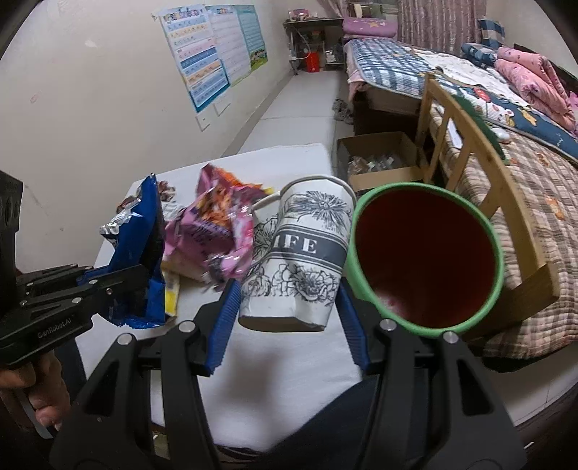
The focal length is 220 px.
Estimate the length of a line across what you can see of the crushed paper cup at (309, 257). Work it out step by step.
Actual size ≈ 4.0 cm
Edges: (269, 248), (343, 265)
Apparent size = √((343 - 269)² + (265 - 248)²) = 76 px
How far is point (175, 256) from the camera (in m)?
0.278
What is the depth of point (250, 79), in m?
1.342
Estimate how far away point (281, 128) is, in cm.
141.4
